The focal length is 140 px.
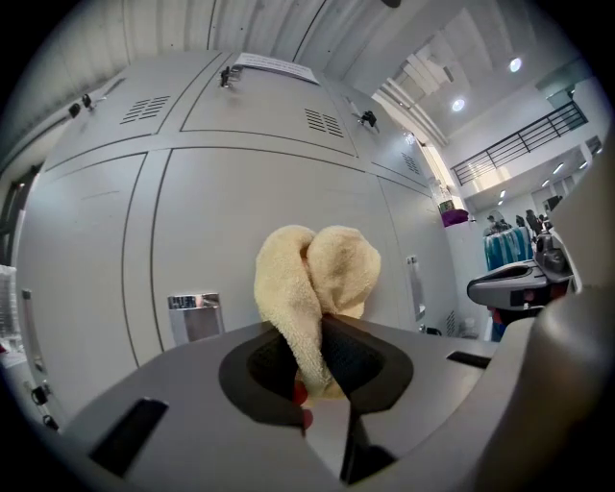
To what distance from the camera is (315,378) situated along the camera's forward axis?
0.076 m

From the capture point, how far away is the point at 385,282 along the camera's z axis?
0.172 m

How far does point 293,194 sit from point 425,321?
0.293m

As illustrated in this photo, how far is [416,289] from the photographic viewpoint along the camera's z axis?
201 millimetres

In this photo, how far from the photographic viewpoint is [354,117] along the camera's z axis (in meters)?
0.262

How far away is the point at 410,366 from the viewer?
38mm

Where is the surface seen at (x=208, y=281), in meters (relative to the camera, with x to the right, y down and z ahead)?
(-0.078, 0.027, 0.097)

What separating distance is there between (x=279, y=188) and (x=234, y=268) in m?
0.087

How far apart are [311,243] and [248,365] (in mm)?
82

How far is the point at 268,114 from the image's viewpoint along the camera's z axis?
160 millimetres

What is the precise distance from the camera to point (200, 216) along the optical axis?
104 millimetres

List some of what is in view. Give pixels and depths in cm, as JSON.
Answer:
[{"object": "grey door", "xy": [250, 211], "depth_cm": 12.3}, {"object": "cloth", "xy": [317, 288], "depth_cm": 9.9}]

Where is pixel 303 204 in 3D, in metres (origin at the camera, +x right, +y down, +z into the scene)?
(-0.006, -0.043, 0.148)

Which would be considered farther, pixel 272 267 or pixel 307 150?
pixel 307 150

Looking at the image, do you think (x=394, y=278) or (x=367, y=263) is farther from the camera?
(x=394, y=278)

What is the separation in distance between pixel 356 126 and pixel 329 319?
0.358m

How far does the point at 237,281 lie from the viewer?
107 millimetres
